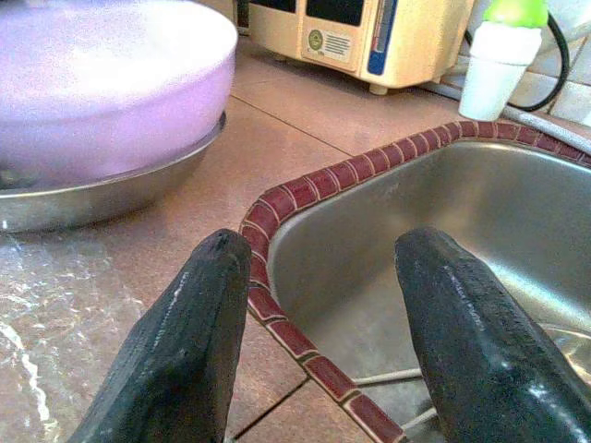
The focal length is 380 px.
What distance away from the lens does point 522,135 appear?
35.0 cm

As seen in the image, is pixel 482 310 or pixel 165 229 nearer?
pixel 482 310

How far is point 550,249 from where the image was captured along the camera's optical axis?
35.2cm

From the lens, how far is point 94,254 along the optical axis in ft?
0.530

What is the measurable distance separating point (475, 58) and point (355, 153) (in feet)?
0.540

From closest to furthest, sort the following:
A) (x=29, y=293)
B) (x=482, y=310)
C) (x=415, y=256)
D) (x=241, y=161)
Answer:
(x=482, y=310)
(x=415, y=256)
(x=29, y=293)
(x=241, y=161)

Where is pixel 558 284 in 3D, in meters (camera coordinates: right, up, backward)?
(0.253, -0.066, -0.355)

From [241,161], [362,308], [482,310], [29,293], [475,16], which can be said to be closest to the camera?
[482,310]

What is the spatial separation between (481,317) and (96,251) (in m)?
0.155

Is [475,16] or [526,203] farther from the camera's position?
[475,16]

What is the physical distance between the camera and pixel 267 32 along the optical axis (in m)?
0.431

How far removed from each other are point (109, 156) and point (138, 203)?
0.025m

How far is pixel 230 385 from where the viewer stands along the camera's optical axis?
82mm

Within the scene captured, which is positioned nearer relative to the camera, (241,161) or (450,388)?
(450,388)

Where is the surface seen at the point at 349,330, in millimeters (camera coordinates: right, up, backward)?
(45, -95, -307)

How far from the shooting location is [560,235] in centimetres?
34.4

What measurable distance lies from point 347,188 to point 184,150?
0.113 metres

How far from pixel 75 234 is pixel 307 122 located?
0.675 ft

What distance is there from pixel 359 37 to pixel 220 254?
1.075 ft

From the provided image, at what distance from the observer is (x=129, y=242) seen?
170mm

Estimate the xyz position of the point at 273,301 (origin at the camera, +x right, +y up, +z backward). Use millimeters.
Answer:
(-9, -35, -154)

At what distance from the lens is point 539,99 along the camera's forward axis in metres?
0.390

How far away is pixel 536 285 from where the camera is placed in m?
0.363
